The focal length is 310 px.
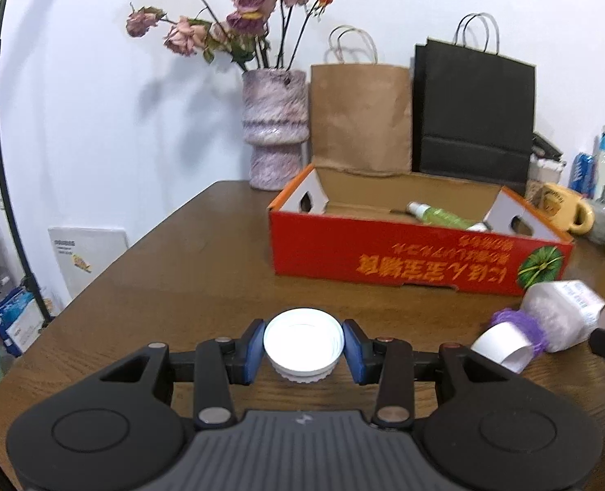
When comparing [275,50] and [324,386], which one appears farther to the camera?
[275,50]

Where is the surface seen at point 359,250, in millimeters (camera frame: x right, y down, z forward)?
(53, 5, 281)

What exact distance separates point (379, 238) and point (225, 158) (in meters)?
0.535

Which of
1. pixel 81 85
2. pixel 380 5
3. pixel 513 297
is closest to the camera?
pixel 513 297

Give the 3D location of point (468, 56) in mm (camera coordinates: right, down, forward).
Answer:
(315, -362, 435)

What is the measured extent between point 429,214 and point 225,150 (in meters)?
0.490

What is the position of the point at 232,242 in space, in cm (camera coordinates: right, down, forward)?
(-9.0, -0.5, 38.7)

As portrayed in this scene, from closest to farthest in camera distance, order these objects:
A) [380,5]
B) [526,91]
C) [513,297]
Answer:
[513,297] < [526,91] < [380,5]

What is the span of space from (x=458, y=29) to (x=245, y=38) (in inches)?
18.12

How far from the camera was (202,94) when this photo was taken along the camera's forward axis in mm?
632

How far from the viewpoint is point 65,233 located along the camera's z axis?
0.848 meters

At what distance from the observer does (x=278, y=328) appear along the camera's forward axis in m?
0.131

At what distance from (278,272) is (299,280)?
2.5 centimetres

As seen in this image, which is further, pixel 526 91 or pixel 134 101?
pixel 134 101

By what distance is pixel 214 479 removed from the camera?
39 millimetres

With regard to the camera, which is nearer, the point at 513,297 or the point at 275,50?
the point at 513,297

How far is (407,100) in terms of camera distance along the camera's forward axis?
0.537m

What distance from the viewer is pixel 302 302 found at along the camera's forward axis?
272 millimetres

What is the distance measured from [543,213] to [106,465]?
0.709 m

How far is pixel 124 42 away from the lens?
0.572 m

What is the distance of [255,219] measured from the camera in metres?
0.456

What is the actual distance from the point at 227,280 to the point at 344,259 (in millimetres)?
120

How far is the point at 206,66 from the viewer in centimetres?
60.0
